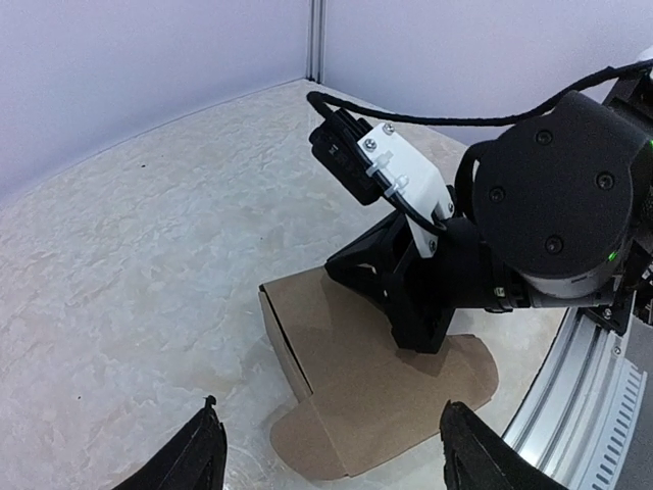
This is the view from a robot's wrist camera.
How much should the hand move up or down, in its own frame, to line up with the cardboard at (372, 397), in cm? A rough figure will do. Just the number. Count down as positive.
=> 9
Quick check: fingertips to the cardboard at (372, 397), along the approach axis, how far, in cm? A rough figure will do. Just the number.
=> 8
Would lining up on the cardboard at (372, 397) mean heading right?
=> yes
